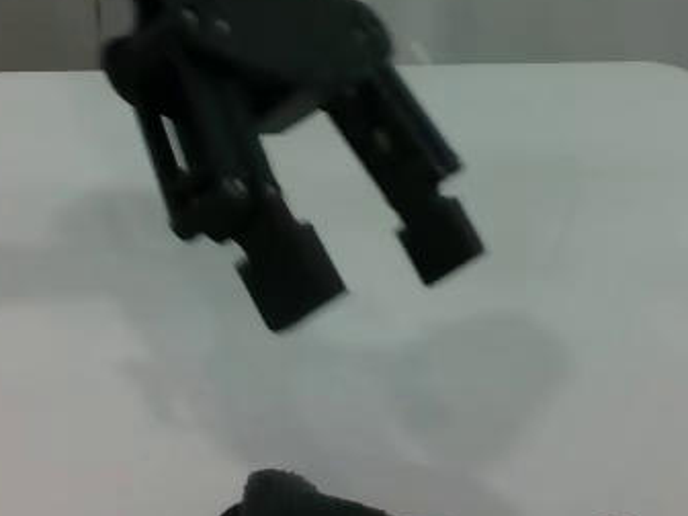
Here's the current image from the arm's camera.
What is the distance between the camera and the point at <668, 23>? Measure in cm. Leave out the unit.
98.3
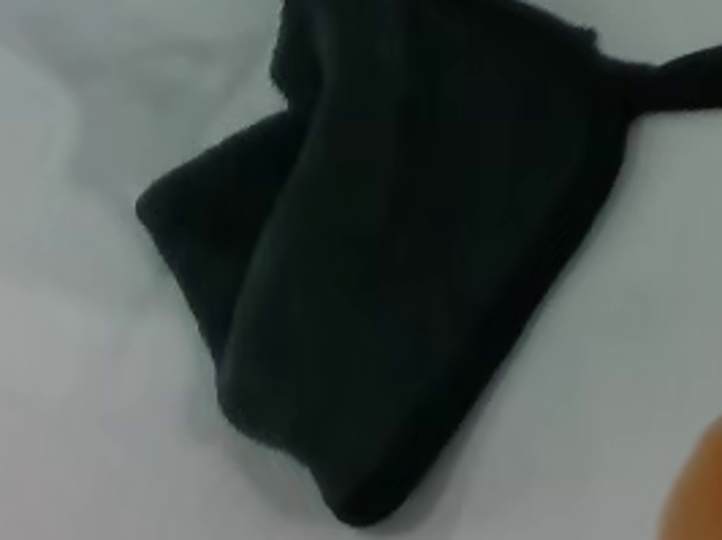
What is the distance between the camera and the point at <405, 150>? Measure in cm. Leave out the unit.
32.1
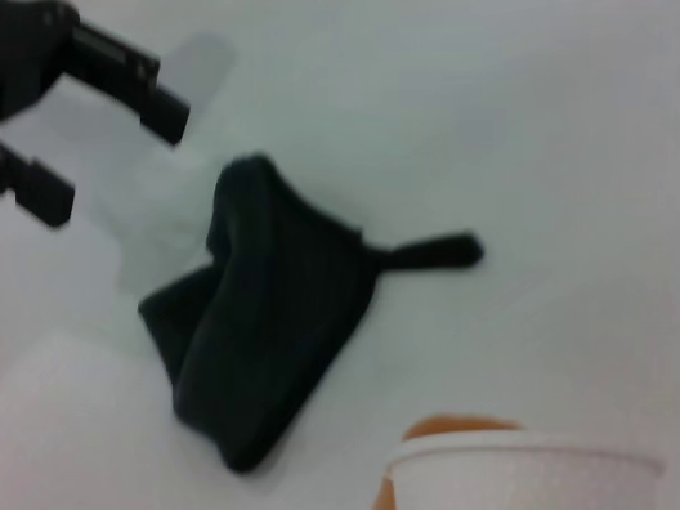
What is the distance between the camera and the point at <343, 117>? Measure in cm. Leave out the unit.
40.2
